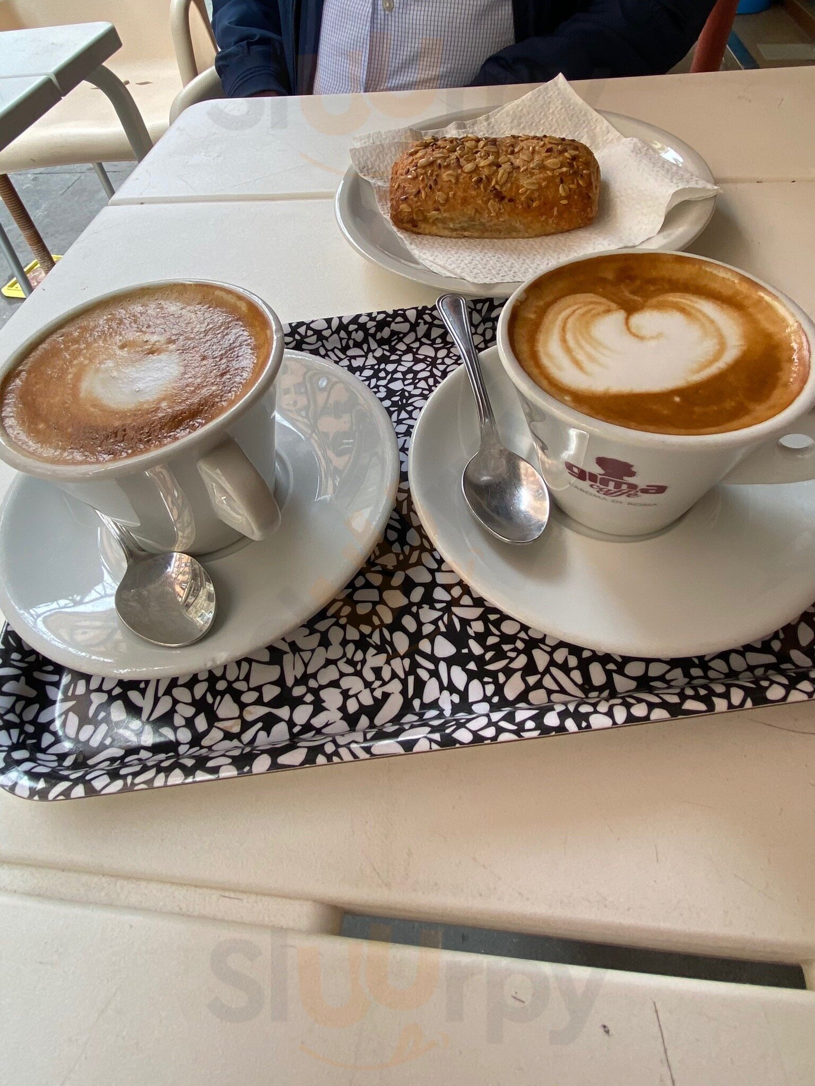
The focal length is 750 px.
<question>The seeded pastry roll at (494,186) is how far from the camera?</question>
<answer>37.8 cm</answer>
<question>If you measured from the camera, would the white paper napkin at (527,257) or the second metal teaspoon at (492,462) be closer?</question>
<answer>The second metal teaspoon</answer>
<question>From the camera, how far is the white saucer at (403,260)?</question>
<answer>37.9 cm</answer>
